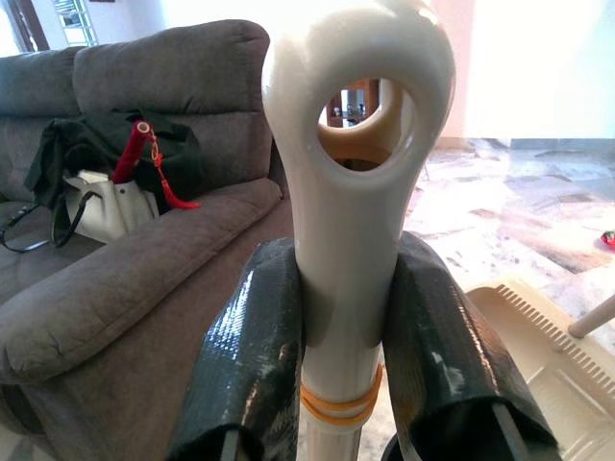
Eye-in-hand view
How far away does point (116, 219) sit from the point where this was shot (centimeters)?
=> Estimated at 93.6 cm.
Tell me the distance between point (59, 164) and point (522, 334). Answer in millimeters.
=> 1071 mm or so.
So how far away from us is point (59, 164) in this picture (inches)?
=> Depth: 38.7 in.
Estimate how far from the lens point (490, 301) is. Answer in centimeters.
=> Around 57.2 cm.
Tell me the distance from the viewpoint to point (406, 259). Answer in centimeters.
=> Looks like 7.8 cm.
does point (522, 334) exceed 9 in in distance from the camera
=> yep
